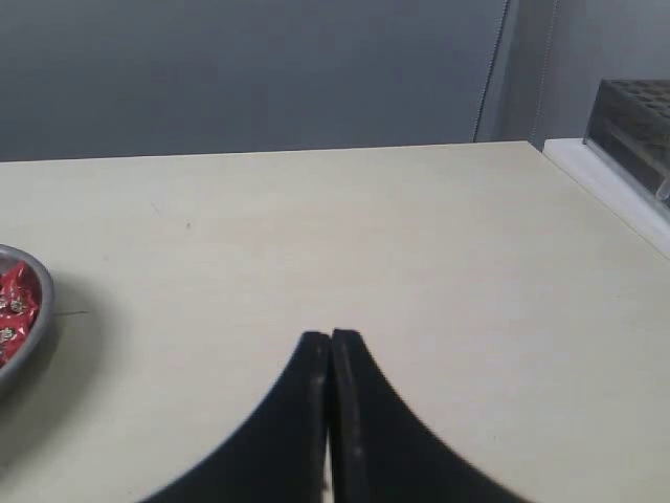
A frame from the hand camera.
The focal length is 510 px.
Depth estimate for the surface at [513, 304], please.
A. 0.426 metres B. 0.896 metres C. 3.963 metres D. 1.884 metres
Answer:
A.
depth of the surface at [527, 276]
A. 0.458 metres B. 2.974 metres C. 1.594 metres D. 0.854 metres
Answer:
A.
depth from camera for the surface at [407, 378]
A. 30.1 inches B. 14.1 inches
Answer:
B.
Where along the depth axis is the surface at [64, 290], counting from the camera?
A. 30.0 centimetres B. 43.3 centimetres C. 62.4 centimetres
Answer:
B.
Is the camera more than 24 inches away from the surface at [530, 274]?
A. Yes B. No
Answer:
B.
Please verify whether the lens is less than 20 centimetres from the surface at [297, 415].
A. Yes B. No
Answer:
A.
